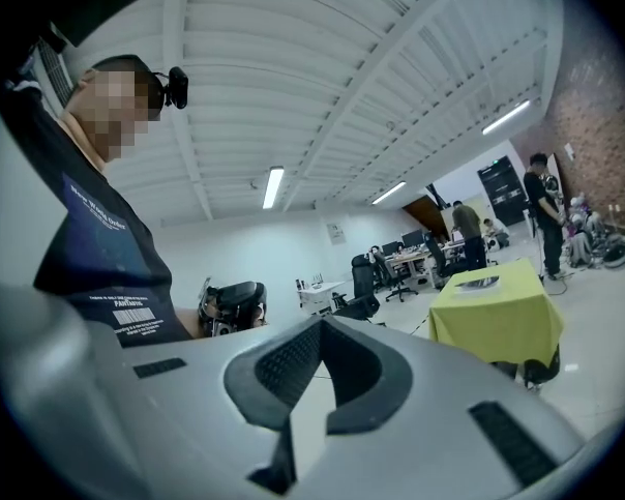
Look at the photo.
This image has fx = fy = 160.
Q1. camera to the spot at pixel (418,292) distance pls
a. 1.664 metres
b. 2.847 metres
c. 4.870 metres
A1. b.

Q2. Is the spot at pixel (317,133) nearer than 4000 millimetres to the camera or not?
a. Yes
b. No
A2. a.

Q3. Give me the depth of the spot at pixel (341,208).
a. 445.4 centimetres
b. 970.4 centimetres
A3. a.

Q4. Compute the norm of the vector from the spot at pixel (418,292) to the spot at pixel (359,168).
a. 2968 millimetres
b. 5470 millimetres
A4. a.

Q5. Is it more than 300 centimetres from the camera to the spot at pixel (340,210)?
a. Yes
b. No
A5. a.

